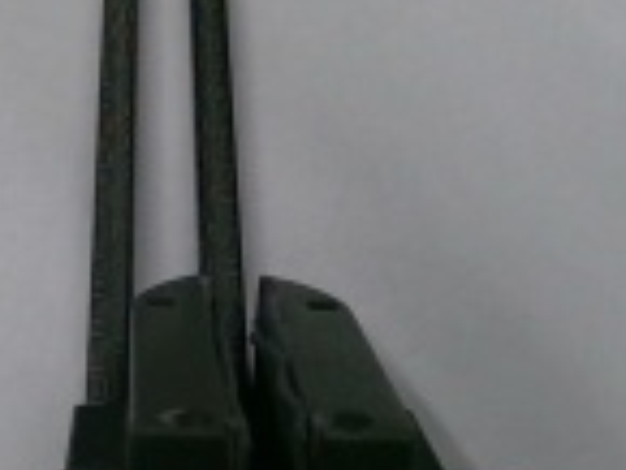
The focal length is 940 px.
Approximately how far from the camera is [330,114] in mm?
127

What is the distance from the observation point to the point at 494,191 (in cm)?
12.5

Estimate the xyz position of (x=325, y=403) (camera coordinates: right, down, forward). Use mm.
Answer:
(1, 14, 76)

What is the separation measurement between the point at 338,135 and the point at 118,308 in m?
0.046

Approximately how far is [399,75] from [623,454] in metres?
0.055

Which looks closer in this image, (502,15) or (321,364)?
(321,364)

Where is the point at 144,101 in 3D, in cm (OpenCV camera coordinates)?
(-1.9, -1.5, 10.7)

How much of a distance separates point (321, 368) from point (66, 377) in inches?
0.99

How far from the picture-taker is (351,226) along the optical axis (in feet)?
0.394

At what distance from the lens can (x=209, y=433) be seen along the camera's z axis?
0.073 m

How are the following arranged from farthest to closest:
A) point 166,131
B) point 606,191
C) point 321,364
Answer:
1. point 606,191
2. point 166,131
3. point 321,364

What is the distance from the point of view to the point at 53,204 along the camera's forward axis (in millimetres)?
96

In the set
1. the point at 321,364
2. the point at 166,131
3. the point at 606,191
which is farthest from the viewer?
the point at 606,191

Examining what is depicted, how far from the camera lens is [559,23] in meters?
0.136

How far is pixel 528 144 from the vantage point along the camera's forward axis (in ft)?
0.420

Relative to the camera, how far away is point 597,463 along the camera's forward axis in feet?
0.366

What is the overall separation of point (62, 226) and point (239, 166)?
0.020 metres

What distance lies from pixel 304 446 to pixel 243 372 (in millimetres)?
20

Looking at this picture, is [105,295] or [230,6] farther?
[230,6]

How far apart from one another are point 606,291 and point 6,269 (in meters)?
0.071

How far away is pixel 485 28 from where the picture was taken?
0.443 feet

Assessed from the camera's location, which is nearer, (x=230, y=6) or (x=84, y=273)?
(x=84, y=273)

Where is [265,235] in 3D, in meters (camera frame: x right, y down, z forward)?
(-0.005, 0.000, 0.098)
